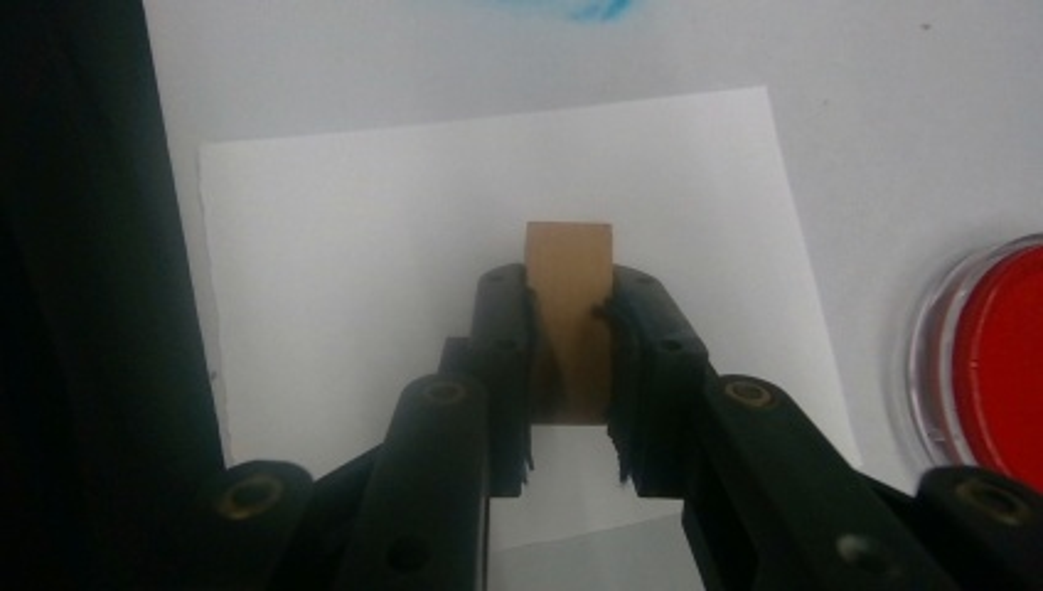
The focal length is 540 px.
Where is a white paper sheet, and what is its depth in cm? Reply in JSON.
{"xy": [362, 220], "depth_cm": 12.8}
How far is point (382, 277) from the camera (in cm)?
12.6
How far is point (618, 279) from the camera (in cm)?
10.0
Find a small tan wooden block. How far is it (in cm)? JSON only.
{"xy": [567, 247], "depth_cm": 9.8}
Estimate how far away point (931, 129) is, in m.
0.152
